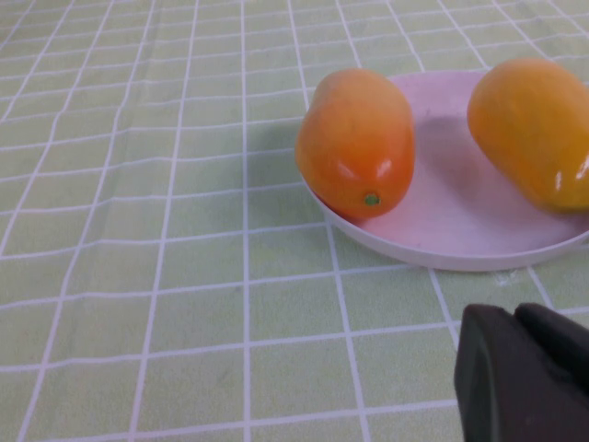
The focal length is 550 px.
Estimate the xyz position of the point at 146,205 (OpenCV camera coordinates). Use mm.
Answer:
(-90, -14, 349)

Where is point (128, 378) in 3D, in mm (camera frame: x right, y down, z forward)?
(-75, 69, 257)

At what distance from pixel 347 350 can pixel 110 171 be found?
21.4 cm

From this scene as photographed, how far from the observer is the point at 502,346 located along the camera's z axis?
0.091 meters

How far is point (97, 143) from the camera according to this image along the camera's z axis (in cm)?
40.8

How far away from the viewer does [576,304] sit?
0.870ft

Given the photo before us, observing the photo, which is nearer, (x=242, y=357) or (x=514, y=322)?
(x=514, y=322)

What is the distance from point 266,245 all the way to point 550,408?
0.246 meters

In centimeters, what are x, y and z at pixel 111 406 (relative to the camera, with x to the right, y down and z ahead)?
(-7.9, 7.8, 24.7)

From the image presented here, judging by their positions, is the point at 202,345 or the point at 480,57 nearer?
the point at 202,345

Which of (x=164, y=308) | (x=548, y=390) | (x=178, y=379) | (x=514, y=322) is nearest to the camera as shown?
(x=548, y=390)

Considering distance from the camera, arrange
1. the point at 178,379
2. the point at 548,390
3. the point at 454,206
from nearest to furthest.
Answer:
the point at 548,390
the point at 178,379
the point at 454,206

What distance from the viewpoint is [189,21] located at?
0.564 m

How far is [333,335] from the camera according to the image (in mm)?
264

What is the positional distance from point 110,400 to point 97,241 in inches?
4.30

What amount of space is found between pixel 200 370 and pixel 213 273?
0.060 metres

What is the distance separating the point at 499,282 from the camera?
0.279 meters

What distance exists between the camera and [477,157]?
35.2 centimetres

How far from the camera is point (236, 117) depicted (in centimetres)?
41.9

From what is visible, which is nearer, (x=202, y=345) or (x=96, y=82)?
(x=202, y=345)

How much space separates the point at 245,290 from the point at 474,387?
197 mm

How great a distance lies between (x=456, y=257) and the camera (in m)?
0.271

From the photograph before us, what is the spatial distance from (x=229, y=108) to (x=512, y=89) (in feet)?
0.688
